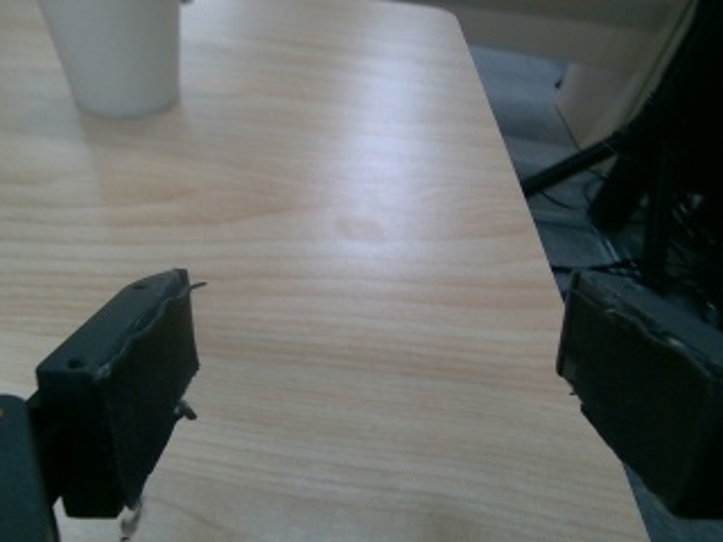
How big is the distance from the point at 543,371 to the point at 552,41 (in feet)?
5.251

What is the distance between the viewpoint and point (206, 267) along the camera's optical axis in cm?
17.2

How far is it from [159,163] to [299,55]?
0.162 m

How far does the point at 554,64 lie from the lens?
253.0cm

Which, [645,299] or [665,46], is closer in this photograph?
[645,299]

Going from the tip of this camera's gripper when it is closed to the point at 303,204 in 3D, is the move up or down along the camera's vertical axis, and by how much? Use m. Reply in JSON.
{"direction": "up", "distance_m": 0.035}

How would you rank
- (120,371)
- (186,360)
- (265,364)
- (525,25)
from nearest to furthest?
(120,371) → (186,360) → (265,364) → (525,25)

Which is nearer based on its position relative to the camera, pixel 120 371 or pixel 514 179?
pixel 120 371

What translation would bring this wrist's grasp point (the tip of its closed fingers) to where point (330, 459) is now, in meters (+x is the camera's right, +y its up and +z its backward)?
(-0.011, -0.043, -0.015)

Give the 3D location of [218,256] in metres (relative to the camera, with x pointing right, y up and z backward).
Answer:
(-0.053, 0.005, -0.177)

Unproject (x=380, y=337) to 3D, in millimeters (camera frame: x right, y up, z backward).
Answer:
(6, -22, -161)

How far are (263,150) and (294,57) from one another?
129 mm

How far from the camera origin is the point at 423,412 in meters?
0.143

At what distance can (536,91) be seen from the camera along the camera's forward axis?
222.7 centimetres

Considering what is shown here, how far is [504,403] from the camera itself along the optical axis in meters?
0.150

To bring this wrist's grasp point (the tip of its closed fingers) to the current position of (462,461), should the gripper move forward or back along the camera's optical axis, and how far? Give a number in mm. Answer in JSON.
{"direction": "forward", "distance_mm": 21}

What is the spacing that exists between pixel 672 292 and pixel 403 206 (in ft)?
4.070

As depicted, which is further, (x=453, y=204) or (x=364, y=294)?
(x=453, y=204)

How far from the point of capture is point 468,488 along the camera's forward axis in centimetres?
12.8

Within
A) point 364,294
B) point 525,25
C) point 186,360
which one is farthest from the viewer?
point 525,25

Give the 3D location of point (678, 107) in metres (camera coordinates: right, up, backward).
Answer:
(0.731, 0.379, -1.163)

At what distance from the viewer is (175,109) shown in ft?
0.829

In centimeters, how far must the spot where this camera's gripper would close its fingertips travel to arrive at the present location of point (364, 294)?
6.1

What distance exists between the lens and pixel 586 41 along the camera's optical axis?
4.889ft

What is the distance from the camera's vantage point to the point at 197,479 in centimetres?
11.8

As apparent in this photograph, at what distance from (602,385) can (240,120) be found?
0.222 metres
